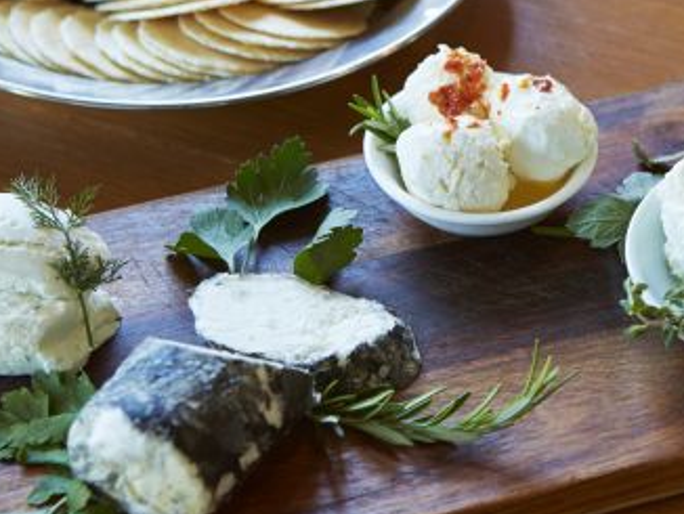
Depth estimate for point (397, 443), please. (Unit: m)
Around 0.784 m.
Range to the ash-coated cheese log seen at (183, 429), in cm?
The camera is 74.3 cm from the ash-coated cheese log seen at (183, 429).
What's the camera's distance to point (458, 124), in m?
Around 0.822 m.
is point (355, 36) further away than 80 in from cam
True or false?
False.
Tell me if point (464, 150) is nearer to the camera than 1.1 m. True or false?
True.
